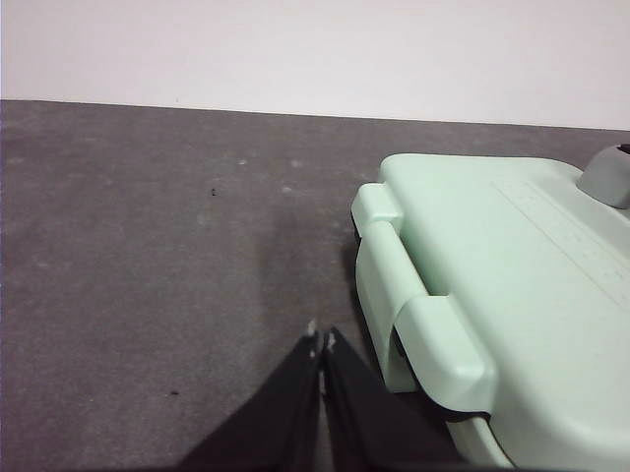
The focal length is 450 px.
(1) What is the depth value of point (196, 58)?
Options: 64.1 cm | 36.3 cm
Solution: 64.1 cm
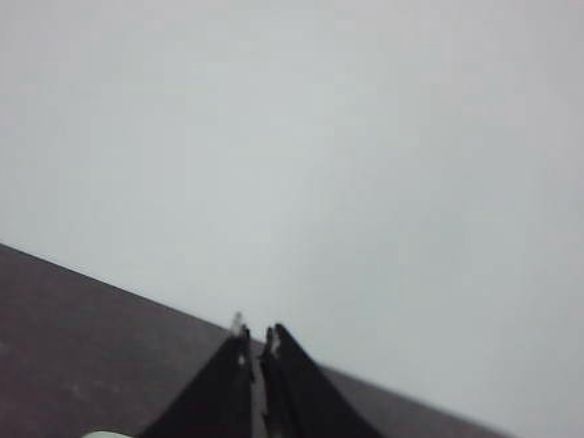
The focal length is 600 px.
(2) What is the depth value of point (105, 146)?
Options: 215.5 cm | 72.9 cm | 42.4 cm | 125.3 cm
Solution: 72.9 cm
